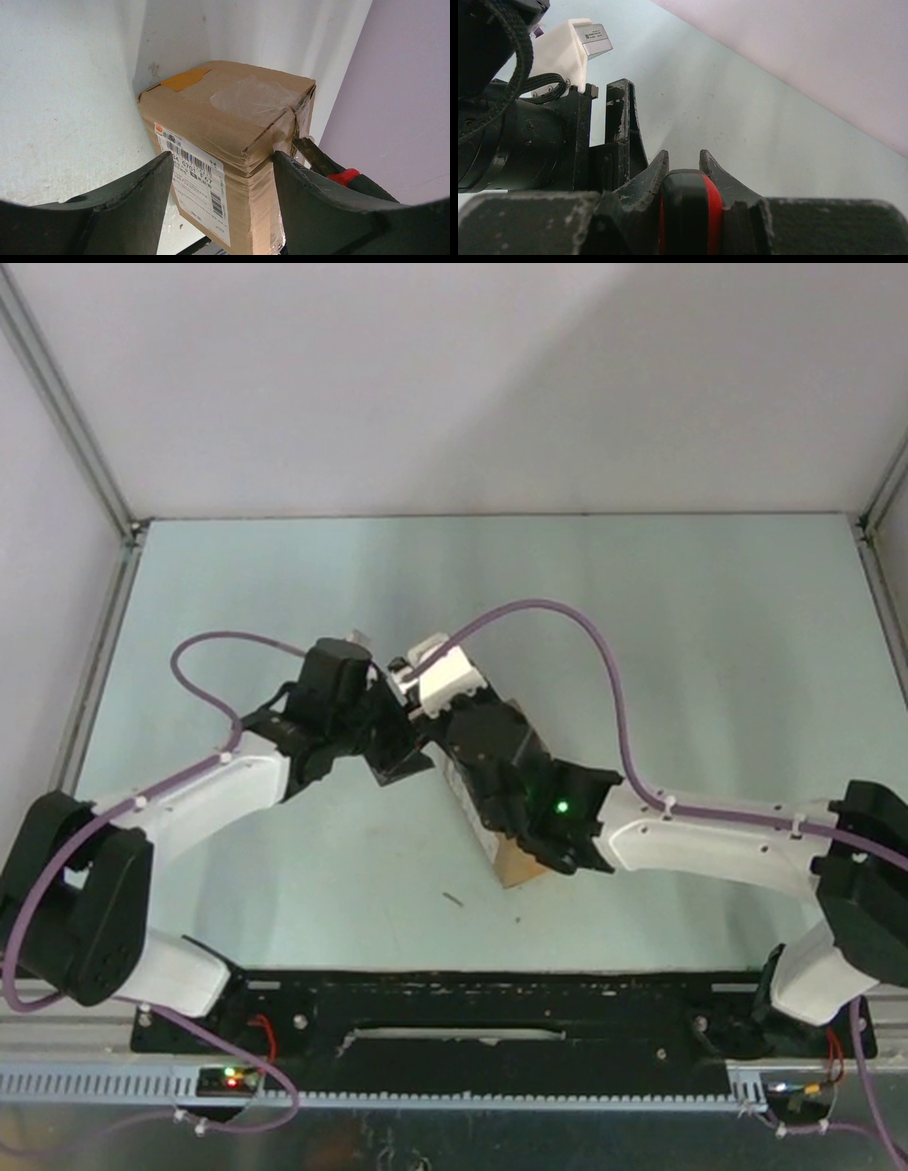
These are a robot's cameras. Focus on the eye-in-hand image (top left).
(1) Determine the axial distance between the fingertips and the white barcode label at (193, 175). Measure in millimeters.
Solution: 6 mm
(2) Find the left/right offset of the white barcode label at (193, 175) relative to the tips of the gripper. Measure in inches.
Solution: Left 0.9 in
